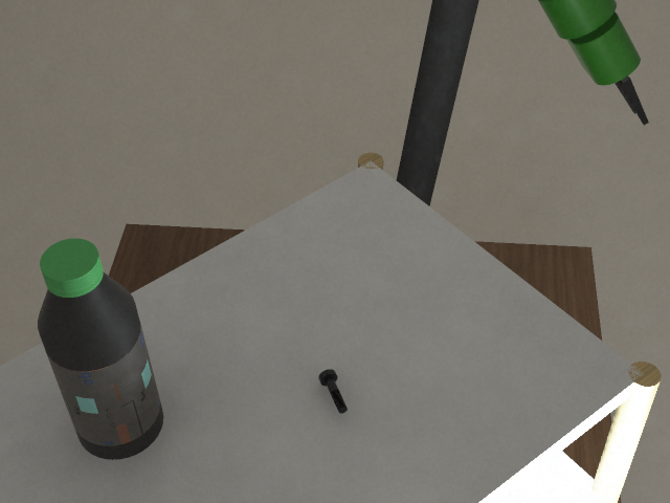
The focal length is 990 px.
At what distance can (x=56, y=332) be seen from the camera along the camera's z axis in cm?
51.5

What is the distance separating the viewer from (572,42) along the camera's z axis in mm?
1144

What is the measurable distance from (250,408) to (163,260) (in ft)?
3.00

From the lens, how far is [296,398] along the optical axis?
0.62m

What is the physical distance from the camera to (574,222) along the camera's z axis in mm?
2782

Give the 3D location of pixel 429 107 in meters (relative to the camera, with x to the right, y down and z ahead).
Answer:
(0.113, -0.172, 1.183)

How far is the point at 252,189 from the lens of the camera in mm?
2911

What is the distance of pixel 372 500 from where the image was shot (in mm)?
567

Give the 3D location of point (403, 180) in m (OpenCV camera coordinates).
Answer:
(0.088, -0.091, 1.277)

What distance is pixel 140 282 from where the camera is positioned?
1.47m

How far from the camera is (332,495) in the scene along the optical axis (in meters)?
0.57

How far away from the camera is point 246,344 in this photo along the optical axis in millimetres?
649

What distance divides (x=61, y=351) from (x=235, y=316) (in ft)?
0.55

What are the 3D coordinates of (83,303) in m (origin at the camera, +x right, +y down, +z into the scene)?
(-0.130, 0.027, 0.507)

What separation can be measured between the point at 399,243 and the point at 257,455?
19.8 cm

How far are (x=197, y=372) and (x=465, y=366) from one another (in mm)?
172

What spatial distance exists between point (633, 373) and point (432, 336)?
0.13m

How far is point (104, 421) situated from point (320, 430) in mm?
130
